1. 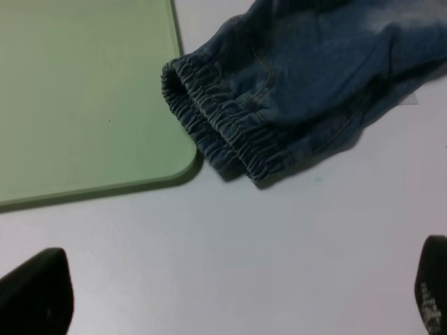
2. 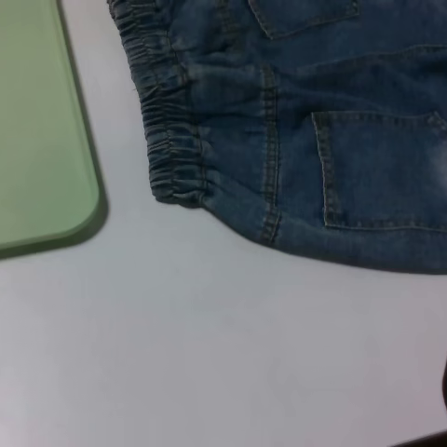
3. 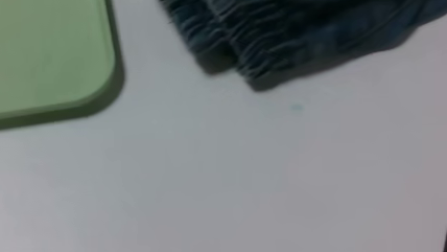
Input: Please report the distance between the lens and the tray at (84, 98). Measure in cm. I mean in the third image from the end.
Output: ~33.7 centimeters.
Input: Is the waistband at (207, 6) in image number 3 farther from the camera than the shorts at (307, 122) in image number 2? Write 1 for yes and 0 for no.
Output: 0
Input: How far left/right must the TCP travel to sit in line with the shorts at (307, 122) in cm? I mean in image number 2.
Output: Right: 9.4 centimeters.
